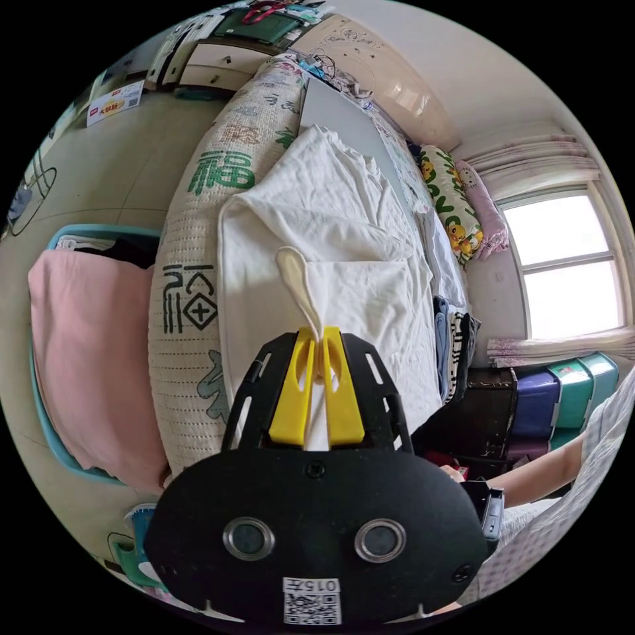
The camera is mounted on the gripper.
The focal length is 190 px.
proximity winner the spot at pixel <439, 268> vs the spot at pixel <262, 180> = spot at pixel <262, 180>
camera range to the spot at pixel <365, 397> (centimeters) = 7.4
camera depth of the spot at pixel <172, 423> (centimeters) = 12.5
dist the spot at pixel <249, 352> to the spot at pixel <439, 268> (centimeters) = 65.6
